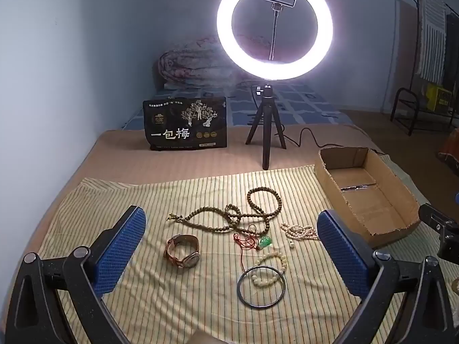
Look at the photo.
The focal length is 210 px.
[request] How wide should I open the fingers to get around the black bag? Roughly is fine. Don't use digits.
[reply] One hundred forty-eight millimetres
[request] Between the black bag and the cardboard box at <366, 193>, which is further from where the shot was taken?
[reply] The black bag
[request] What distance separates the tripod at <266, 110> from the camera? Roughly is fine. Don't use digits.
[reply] Five hundred five millimetres
